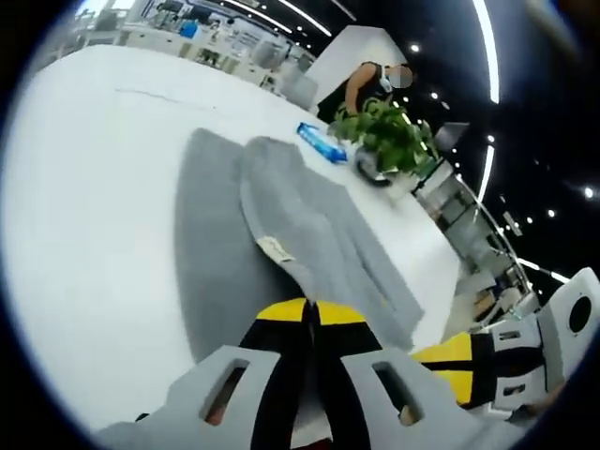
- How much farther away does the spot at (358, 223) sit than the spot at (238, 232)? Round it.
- 7 inches
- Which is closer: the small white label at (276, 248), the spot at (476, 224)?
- the small white label at (276, 248)
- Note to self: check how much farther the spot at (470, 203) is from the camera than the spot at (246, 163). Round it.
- 156 inches
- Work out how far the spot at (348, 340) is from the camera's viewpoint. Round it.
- 3 inches
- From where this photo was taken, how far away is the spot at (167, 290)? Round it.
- 4 inches
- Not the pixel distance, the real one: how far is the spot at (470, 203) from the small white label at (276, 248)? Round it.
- 242 inches
